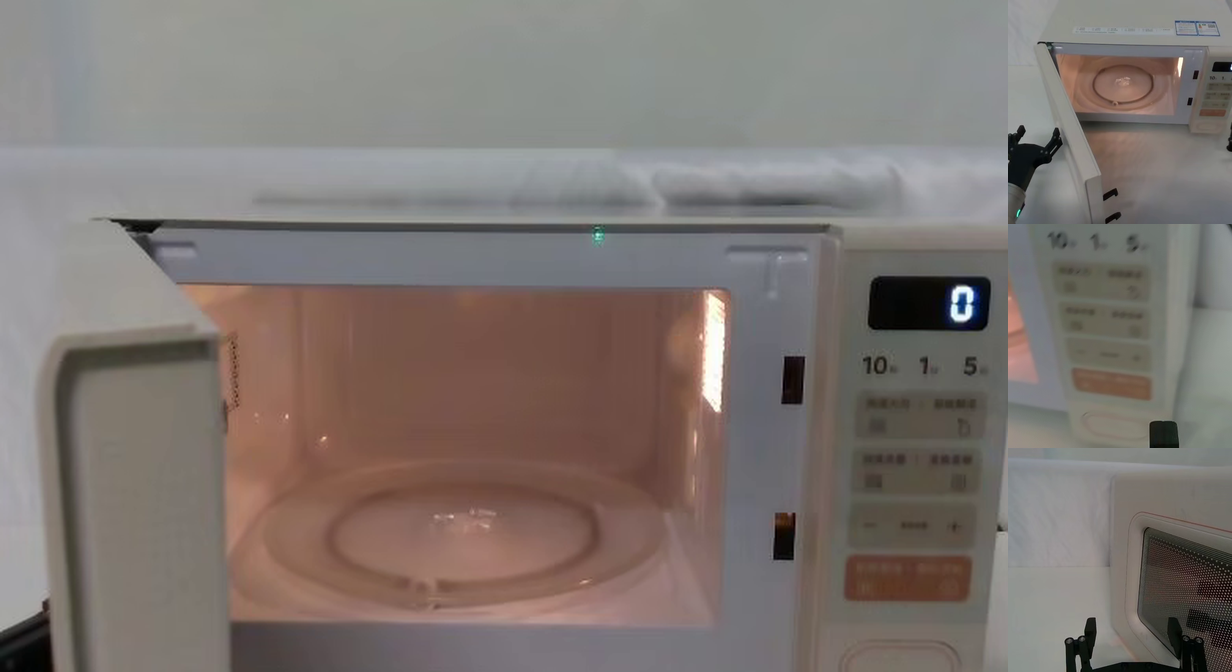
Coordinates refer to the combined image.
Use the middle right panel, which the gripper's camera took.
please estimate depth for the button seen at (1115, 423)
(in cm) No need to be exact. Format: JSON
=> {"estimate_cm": 23}
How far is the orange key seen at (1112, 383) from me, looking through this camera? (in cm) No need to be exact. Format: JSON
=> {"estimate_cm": 21}
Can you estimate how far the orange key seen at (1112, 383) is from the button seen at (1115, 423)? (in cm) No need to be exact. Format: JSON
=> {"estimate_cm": 4}
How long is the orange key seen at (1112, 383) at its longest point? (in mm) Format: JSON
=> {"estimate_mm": 59}
